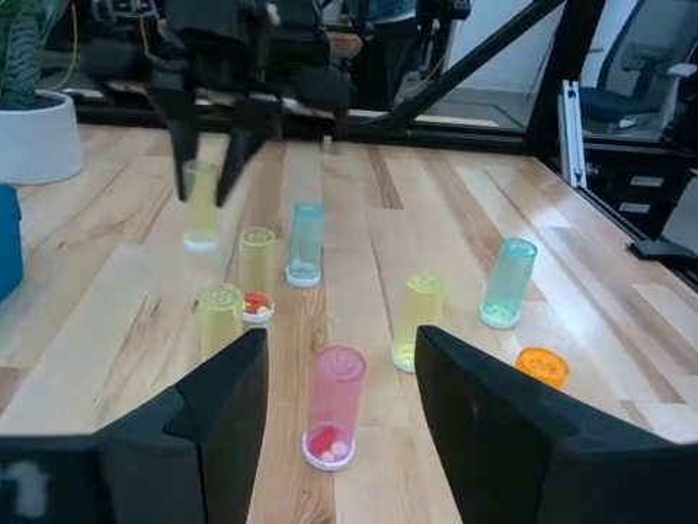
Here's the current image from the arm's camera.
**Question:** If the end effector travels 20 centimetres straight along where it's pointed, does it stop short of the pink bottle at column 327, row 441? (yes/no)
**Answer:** No

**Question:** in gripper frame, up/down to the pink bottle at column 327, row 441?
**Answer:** Around 10.5 centimetres down, I think.

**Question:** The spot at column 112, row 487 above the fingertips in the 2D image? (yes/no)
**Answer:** No.

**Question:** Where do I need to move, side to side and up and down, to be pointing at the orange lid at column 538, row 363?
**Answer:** Jog 9.9 centimetres right and 6.2 centimetres down.

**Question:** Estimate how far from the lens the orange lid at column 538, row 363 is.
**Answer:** Roughly 21.8 centimetres.

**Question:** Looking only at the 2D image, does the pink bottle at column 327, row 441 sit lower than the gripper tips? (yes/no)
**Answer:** Yes.

